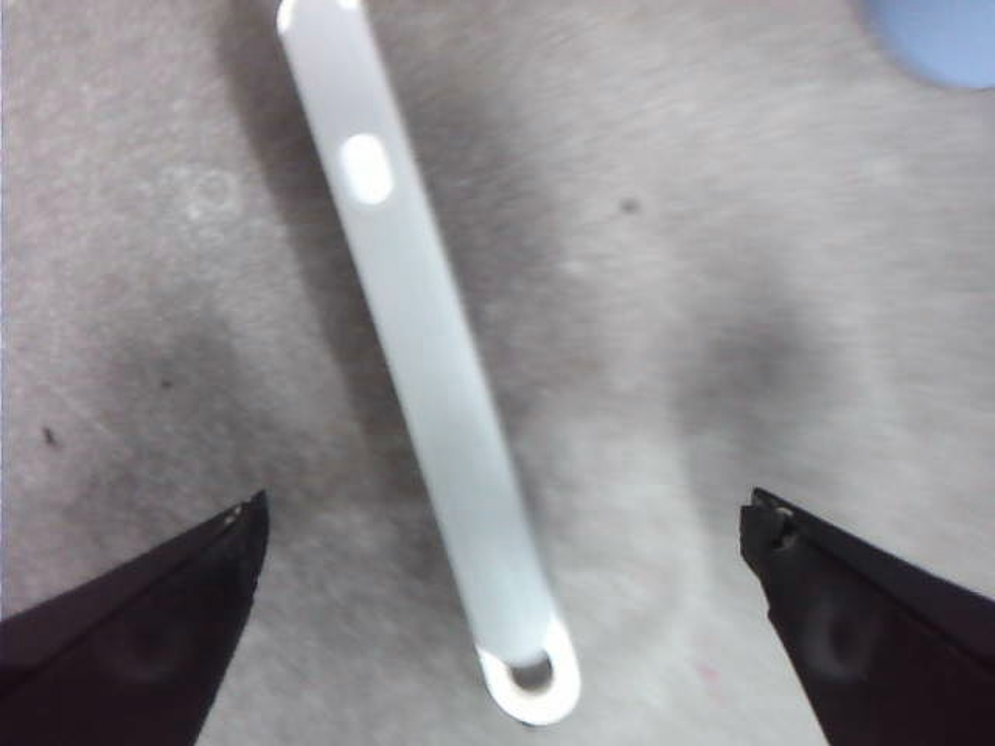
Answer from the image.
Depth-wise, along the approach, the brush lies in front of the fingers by 1.2 inches.
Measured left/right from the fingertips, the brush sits 0.8 inches left.
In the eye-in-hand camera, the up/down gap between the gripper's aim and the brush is 0.7 inches up.
